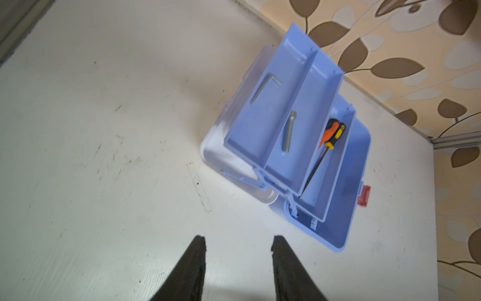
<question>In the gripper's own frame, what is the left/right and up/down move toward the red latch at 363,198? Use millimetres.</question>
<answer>Right 275 millimetres, down 165 millimetres.</answer>
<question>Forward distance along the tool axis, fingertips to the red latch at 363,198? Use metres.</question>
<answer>0.220 metres.</answer>
